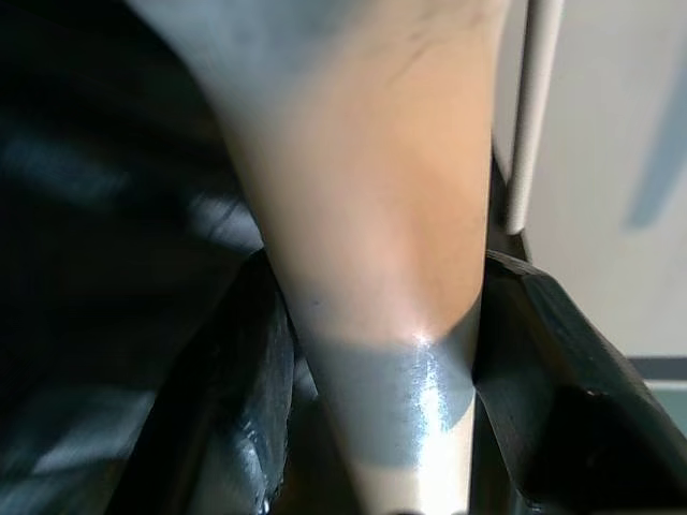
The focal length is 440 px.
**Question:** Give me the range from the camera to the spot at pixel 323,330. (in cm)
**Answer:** Around 7.2 cm.

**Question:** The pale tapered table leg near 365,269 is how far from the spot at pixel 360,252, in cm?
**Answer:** Estimated: 0.3 cm.

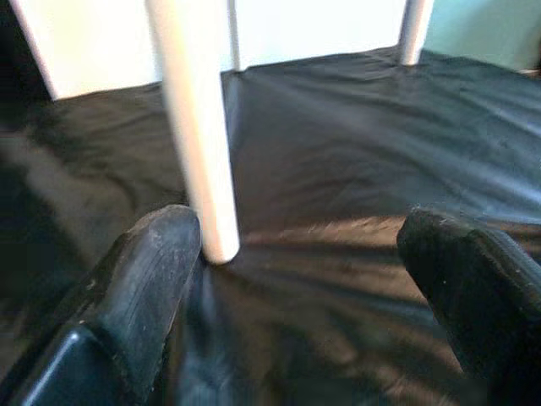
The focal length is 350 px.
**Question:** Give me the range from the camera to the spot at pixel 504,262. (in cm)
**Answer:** Around 6.5 cm.

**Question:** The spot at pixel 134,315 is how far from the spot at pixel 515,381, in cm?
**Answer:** Estimated: 7.0 cm.

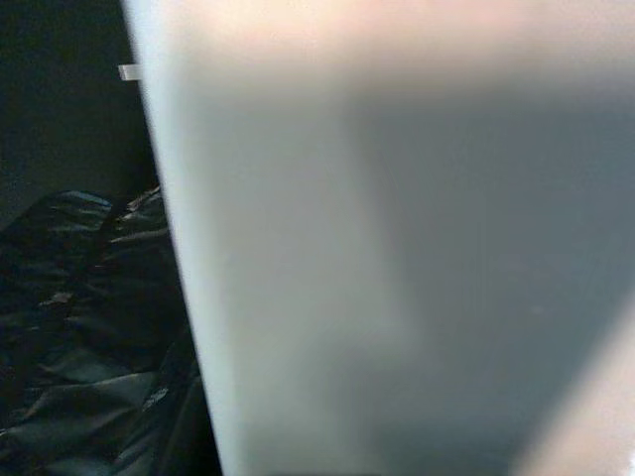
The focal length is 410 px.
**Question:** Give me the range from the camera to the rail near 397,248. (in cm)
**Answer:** Around 4.6 cm.

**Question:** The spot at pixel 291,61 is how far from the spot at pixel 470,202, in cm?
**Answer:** Estimated: 2.4 cm.

